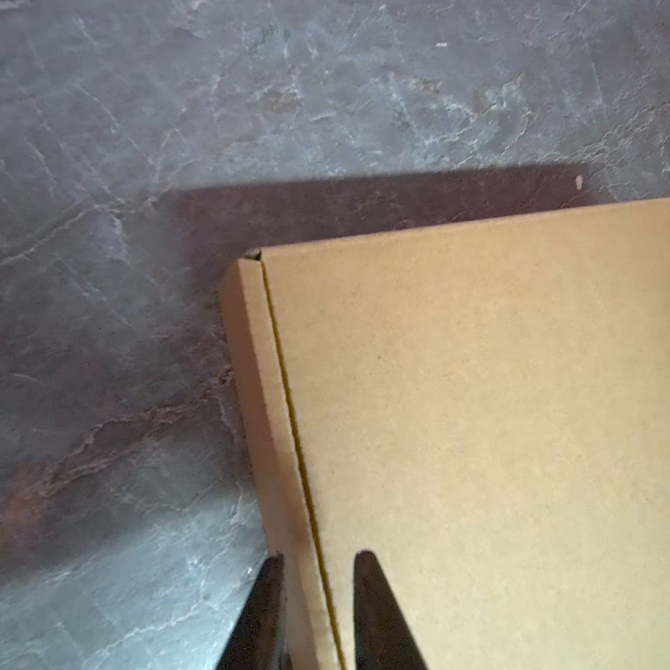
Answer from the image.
<question>Does reaching the box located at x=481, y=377 mean moving the hand left or right?</question>
<answer>Right</answer>
<question>Distance from the jaw tips to the box along the approach axis?</question>
<answer>2.2 inches</answer>
<question>Along the gripper's own up/down axis, how far is the box from the gripper's pointing line?</question>
<answer>Up 0.5 inches</answer>
